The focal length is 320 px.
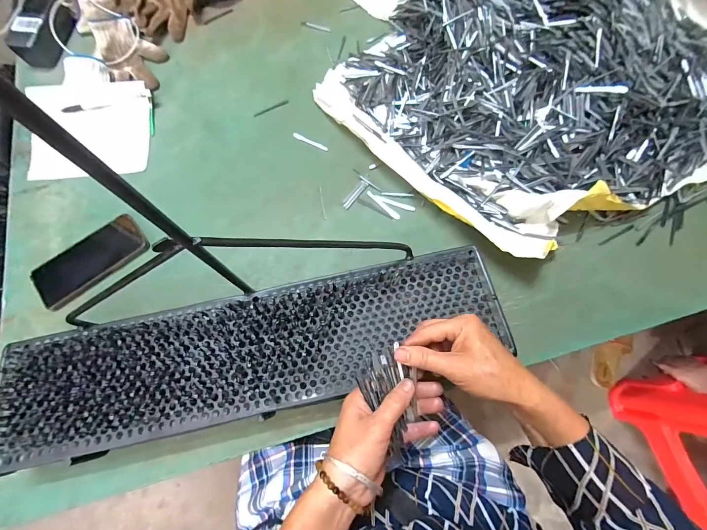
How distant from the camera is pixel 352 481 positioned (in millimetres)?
268

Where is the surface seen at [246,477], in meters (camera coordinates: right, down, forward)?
(-0.159, 0.316, 0.474)

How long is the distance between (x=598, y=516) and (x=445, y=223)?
1.211 feet

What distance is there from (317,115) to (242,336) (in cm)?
40.7

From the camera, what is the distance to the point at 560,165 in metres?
0.49

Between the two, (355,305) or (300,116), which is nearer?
(355,305)

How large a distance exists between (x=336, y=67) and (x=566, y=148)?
1.396 ft

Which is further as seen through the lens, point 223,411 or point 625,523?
point 223,411

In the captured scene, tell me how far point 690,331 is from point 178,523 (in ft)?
5.45

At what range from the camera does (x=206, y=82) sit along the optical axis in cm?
61.9

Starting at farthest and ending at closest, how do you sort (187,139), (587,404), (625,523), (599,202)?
(587,404)
(187,139)
(599,202)
(625,523)

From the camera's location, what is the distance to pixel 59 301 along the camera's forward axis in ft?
1.55

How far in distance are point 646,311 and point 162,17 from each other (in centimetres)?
100.2

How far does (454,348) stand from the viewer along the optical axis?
31.5 centimetres

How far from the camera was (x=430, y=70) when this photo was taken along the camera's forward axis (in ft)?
1.82

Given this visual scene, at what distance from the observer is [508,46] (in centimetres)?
55.0

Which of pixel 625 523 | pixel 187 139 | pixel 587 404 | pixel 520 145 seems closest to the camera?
pixel 625 523

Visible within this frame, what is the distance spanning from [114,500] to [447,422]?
100.8 centimetres

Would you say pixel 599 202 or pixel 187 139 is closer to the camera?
pixel 599 202

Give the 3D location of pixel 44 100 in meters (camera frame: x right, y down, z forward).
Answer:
(-0.543, -0.289, 0.559)

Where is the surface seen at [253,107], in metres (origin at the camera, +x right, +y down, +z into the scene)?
(-0.188, -0.296, 0.600)

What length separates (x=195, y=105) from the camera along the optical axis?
1.965ft

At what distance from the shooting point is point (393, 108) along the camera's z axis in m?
0.56
